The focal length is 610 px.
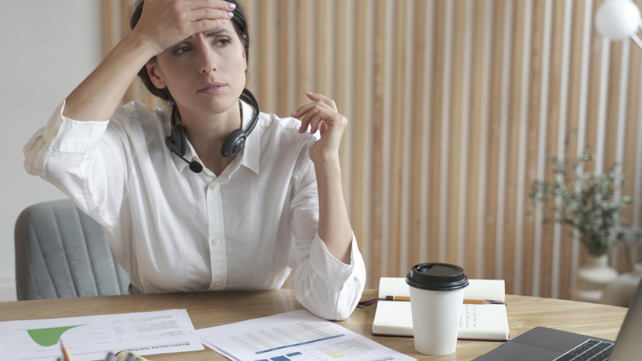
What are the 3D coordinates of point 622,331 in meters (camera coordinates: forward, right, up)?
(0.77, 0.38, -0.19)

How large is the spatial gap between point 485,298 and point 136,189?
860mm

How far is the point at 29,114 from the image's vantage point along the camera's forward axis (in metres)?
3.20

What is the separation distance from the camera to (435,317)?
1038mm

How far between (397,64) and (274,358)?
2.28m

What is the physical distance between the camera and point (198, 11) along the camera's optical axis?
1296mm

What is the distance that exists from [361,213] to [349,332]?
2.01m

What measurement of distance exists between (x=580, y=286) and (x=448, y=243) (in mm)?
656

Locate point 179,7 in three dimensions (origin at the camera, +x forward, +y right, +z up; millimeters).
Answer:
(1276, -296, 364)

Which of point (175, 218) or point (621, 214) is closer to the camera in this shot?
point (175, 218)

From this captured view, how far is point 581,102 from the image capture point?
307 cm

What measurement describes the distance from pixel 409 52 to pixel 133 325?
2257 millimetres

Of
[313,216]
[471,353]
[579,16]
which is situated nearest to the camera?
[471,353]

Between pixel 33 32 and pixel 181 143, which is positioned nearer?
pixel 181 143

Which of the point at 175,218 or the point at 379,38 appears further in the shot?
the point at 379,38

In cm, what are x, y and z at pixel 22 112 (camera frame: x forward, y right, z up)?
(320, -157, 36)

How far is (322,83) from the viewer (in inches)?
123

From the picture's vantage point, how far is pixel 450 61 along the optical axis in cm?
308

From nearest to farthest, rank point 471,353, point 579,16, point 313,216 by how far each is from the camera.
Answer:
point 471,353
point 313,216
point 579,16

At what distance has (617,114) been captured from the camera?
303 cm

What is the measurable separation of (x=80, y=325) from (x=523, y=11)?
2.58 metres

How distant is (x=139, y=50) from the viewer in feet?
4.19

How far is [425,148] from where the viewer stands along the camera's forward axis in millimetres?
3143
